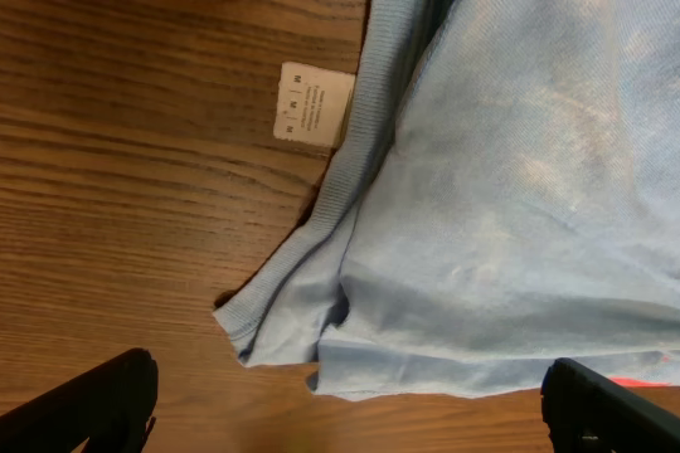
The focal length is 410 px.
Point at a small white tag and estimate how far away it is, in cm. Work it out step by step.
Position in the image: (316, 88)
Endpoints: (306, 143), (319, 68)
Size in pixels = sqrt((319 - 306)^2 + (143 - 68)^2) = 76 px
True size: about 2.6 cm
Distance from the camera = focal length * true size / size in pixels = 410 * 2.6 / 76 = 14.0 cm
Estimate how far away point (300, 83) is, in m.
0.135
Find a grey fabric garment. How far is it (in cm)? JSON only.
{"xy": [540, 240], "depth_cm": 18.5}
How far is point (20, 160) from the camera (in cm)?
14.3
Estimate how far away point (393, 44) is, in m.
0.130
